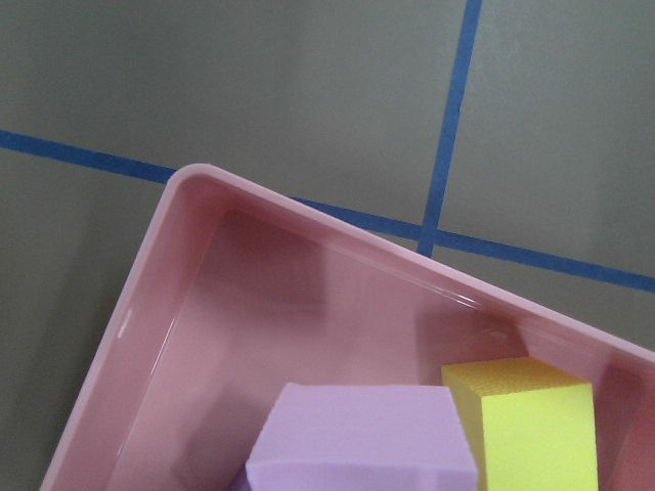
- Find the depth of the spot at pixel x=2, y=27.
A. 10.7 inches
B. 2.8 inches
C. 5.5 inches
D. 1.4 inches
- A. 10.7 inches
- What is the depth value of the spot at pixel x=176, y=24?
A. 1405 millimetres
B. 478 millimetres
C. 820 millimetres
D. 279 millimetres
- D. 279 millimetres
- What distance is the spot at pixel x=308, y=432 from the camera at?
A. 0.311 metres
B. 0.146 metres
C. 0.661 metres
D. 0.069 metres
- B. 0.146 metres
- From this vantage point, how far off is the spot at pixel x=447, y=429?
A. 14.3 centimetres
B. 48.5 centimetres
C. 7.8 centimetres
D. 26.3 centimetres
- A. 14.3 centimetres
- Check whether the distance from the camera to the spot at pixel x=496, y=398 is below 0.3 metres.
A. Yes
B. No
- A. Yes
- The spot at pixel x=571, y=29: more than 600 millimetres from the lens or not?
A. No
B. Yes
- A. No
